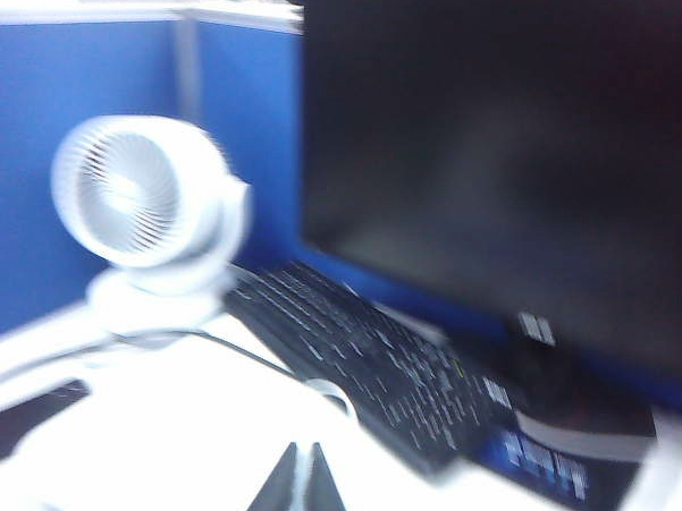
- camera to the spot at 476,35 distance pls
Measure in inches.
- 16.7 in
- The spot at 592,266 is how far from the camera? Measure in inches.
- 17.5 in
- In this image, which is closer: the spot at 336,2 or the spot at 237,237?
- The spot at 336,2
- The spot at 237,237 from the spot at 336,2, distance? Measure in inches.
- 15.2 in
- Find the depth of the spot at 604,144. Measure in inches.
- 15.7 in
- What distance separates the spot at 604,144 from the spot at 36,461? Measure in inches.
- 23.2 in
